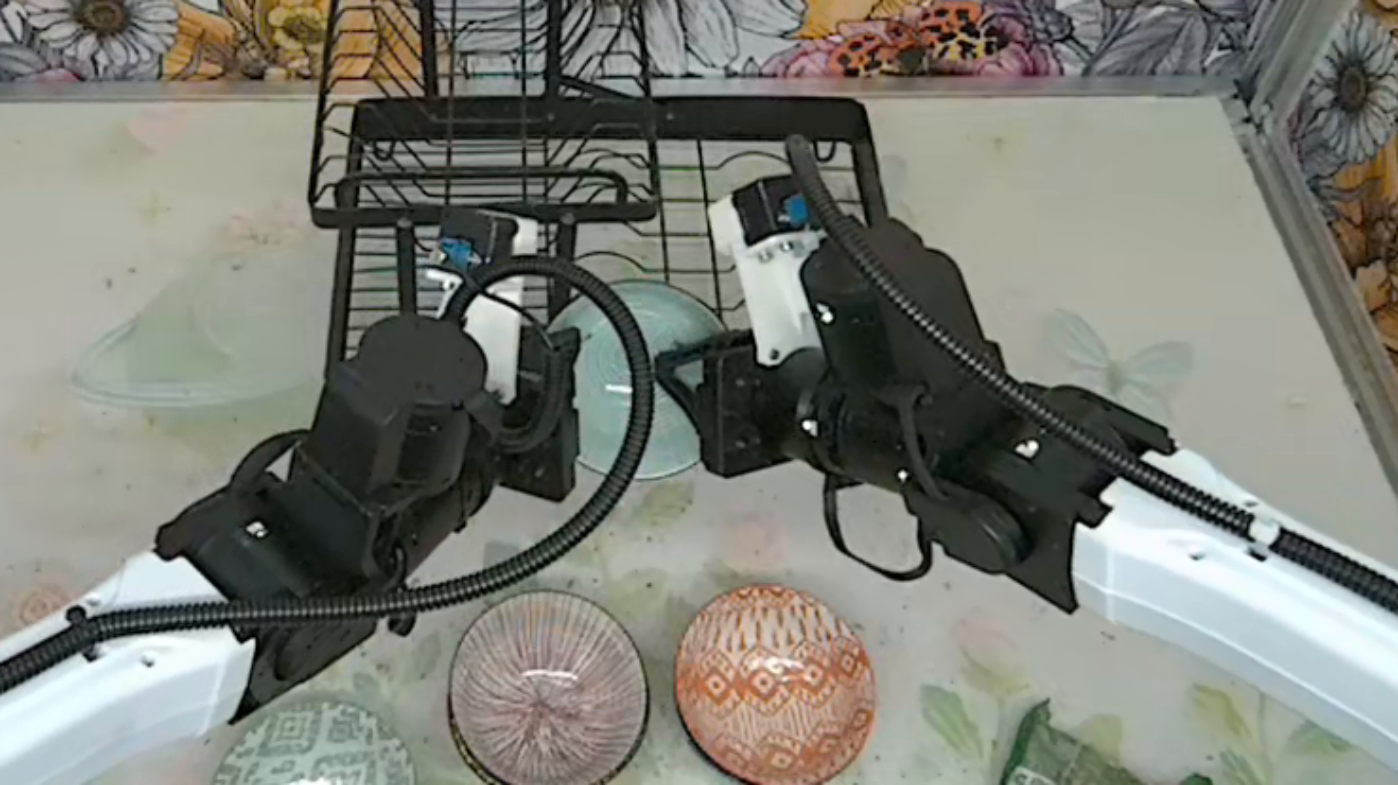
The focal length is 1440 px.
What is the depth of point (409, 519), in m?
0.636
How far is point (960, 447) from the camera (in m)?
0.627
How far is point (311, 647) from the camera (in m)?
0.588
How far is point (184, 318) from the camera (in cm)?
108.7
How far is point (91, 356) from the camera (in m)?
1.069
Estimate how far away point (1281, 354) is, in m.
1.081
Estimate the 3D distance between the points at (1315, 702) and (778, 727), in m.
0.400
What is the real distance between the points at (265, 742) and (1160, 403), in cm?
66.8
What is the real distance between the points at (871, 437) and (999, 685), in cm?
34.1
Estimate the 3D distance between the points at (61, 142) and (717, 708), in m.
0.722
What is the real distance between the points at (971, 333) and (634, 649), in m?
0.327
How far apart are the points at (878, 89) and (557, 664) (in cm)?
64.3
